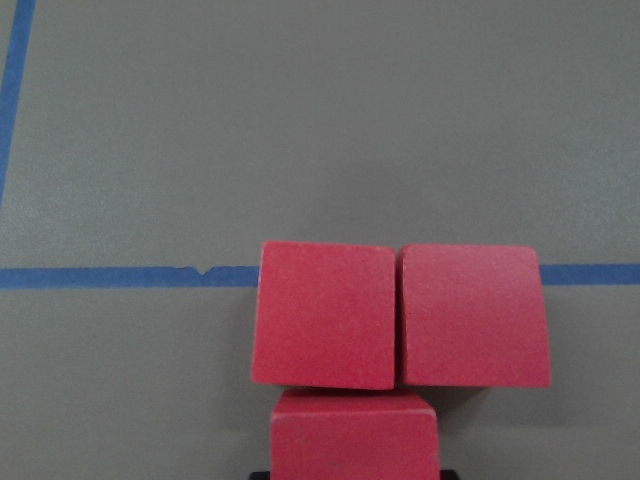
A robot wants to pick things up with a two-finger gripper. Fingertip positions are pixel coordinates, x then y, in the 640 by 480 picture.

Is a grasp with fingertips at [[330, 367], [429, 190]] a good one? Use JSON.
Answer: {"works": false, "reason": "finger_hits_object"}

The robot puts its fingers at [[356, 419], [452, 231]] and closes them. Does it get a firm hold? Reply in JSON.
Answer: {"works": true}

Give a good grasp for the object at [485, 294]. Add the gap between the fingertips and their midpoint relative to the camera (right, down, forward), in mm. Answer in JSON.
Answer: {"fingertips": [[388, 236], [390, 414]], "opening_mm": 74, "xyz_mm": [29, 34, 196]}

